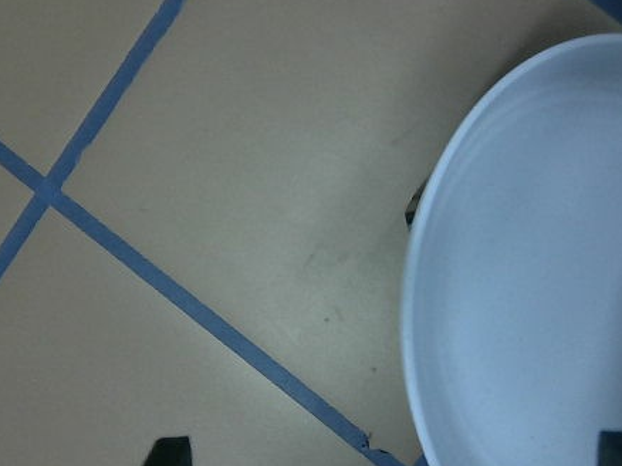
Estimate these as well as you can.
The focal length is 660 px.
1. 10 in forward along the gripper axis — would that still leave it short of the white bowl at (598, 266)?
no
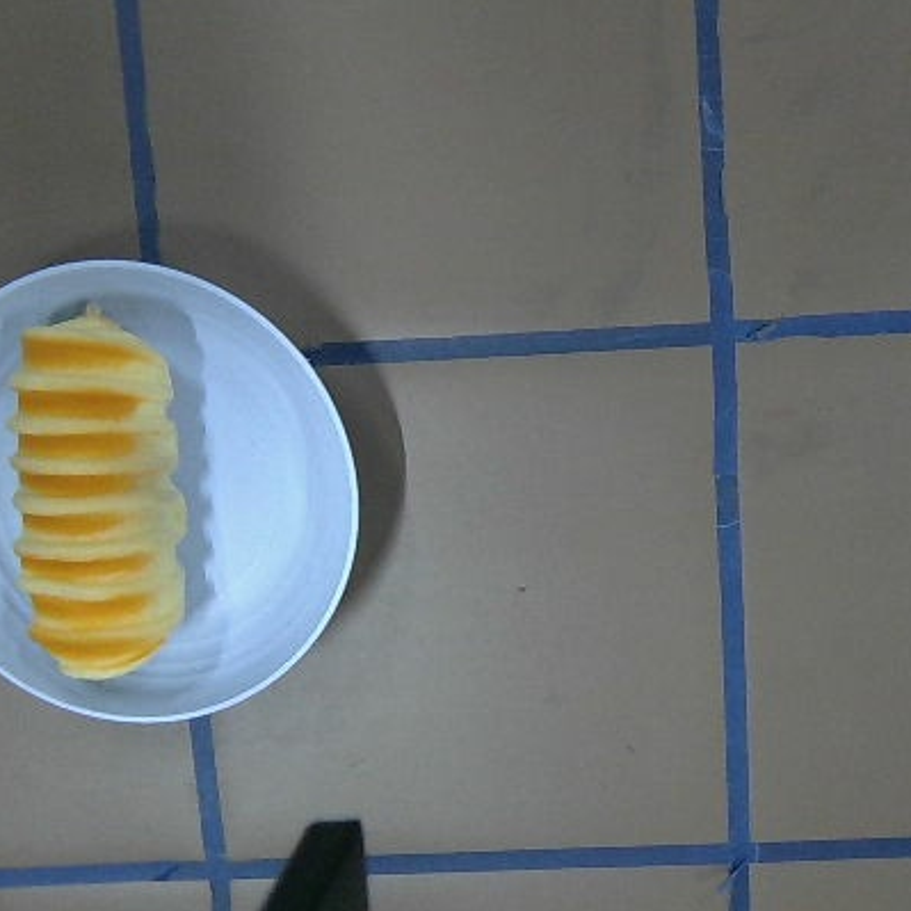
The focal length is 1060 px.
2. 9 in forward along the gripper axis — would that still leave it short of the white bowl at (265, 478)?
yes
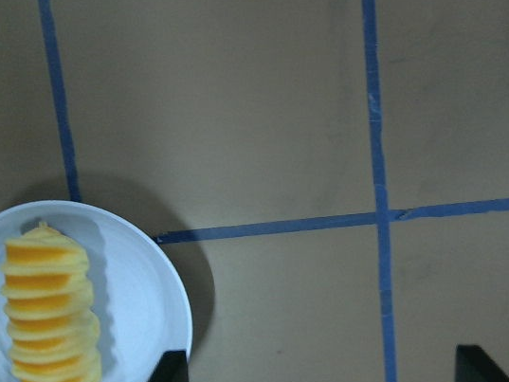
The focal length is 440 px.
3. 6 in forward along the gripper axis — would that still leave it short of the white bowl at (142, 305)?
yes
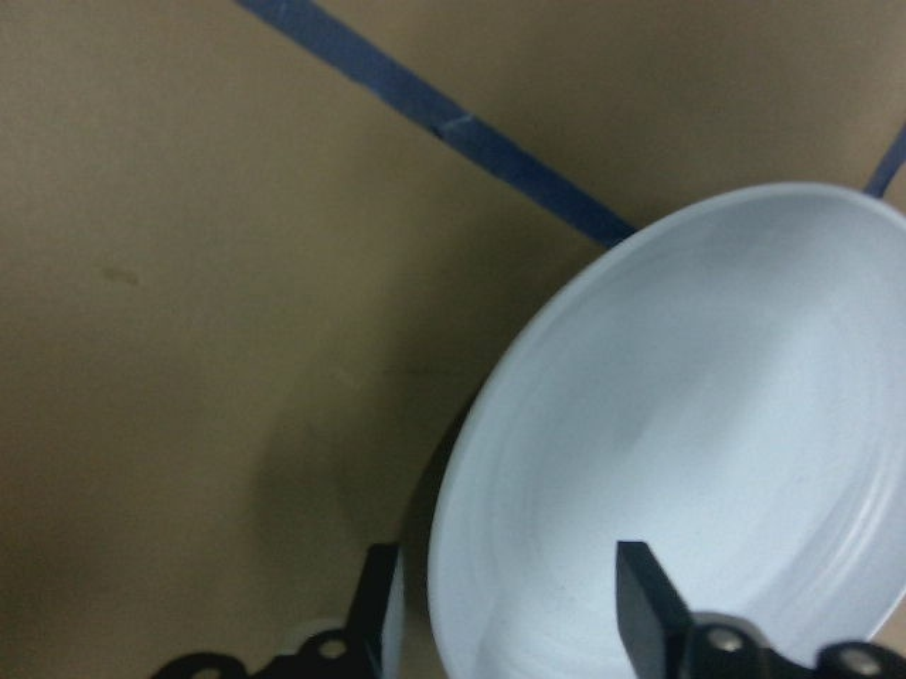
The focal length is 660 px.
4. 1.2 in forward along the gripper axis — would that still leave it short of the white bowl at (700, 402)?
yes
